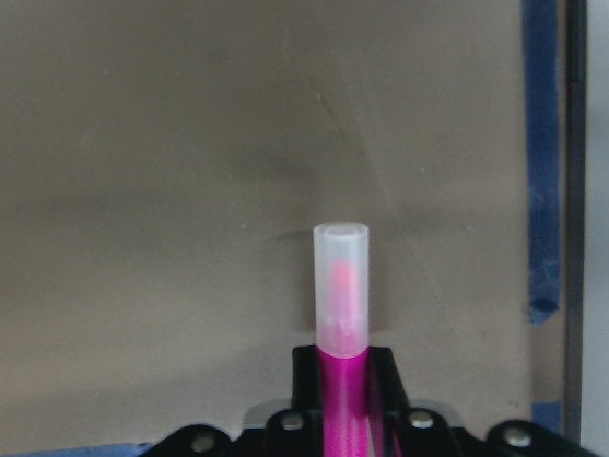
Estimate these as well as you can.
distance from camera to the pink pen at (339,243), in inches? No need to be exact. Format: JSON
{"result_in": 6}
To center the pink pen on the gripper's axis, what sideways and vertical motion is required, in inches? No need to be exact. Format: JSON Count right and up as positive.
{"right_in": 0, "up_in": 2}
